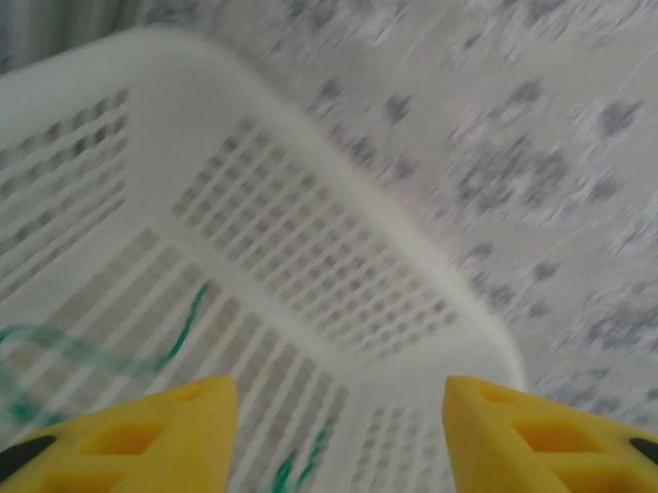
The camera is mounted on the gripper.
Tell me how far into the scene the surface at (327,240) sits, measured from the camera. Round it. 0.23m
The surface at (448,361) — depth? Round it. 0.24m
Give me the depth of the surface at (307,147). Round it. 0.20m
